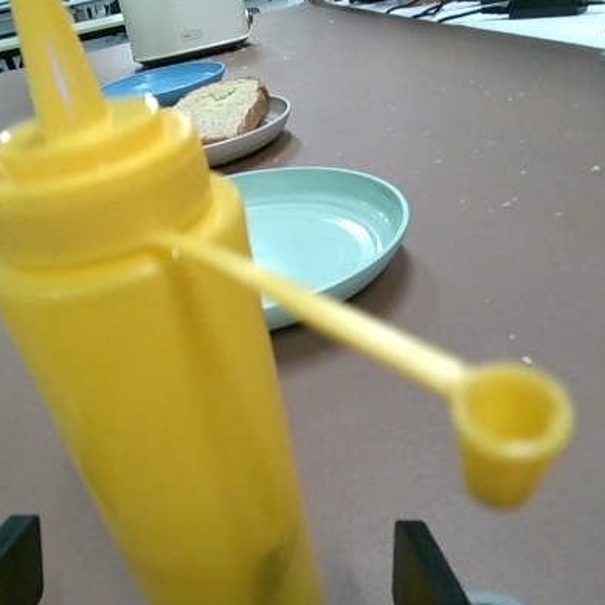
| jaw alignment to the mint-green plate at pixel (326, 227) | Right: 5.4 centimeters, up: 8.9 centimeters. |
| lateral and vertical TCP move to the yellow squeeze bottle at pixel (146, 351) | Left: 0.8 centimeters, up: 6.1 centimeters. |
| the mint-green plate offset from the fingertips along pointing direction | 23.8 centimeters. |
